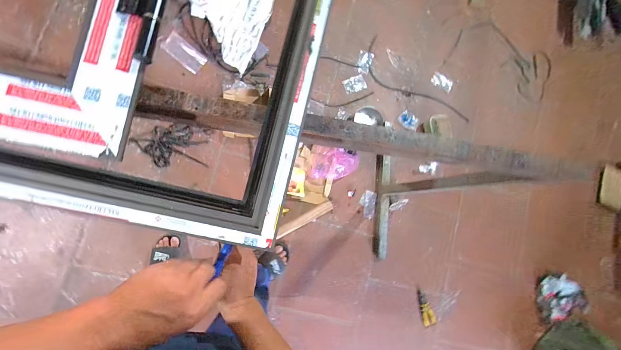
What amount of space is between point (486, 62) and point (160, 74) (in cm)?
152.4

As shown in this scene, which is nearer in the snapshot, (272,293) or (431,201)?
(272,293)

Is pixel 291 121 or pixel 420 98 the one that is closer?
pixel 291 121

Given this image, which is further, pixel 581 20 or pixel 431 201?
pixel 581 20

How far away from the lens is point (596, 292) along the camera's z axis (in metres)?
1.47

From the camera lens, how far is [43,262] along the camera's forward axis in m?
1.06

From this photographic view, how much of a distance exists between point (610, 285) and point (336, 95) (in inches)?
65.70

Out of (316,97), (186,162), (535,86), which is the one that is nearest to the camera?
(186,162)

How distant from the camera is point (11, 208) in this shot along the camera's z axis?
1.05 m

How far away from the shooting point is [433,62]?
4.882ft

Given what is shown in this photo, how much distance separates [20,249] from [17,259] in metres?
0.04

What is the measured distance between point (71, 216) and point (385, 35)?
5.181 feet

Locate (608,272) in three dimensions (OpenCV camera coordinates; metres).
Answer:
(1.455, 0.475, 1.377)

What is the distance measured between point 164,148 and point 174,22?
565 mm

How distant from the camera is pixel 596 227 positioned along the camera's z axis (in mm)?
1493

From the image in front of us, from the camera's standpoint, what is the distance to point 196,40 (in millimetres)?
1250

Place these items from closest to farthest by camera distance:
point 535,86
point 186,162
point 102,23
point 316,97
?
point 102,23 → point 186,162 → point 316,97 → point 535,86

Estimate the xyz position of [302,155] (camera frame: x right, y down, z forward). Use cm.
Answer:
(-3.8, -8.9, 127.1)

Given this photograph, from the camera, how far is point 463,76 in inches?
56.01

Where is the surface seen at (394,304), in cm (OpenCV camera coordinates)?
(39.9, 61.1, 133.3)

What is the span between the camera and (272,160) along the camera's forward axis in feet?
1.26

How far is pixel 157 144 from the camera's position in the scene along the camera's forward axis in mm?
1181

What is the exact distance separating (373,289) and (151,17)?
1.32m
